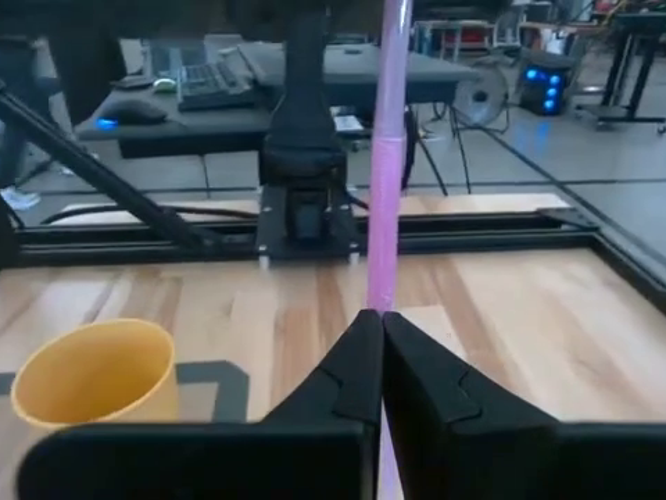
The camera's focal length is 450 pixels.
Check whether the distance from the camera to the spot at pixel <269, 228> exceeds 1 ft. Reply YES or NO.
YES

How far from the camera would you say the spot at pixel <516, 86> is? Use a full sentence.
The spot at pixel <516, 86> has a depth from the camera of 15 ft.

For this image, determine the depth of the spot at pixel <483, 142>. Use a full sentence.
In camera coordinates, the spot at pixel <483, 142> has a depth of 13 ft.

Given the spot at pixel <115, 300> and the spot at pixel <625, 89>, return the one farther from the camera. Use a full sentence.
Out of the spot at pixel <115, 300> and the spot at pixel <625, 89>, the one further from the camera is the spot at pixel <625, 89>.

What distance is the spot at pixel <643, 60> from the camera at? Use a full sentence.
The spot at pixel <643, 60> is at a depth of 13 ft.

